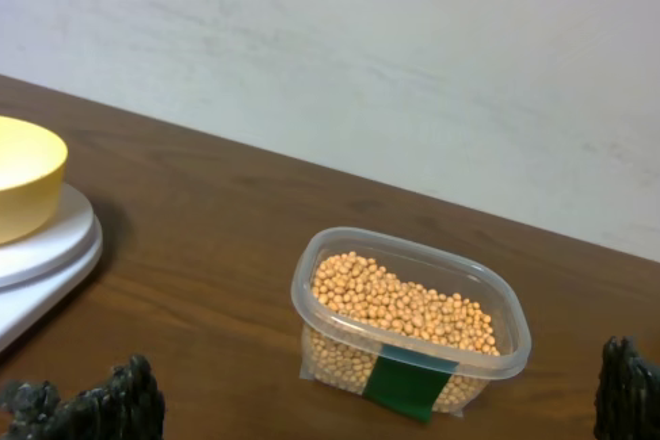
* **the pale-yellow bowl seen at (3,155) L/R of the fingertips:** Left.
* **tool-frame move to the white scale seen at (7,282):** Left by 21.9 cm / down by 6.0 cm / forward by 15.5 cm.
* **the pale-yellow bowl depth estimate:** 31.5 cm.
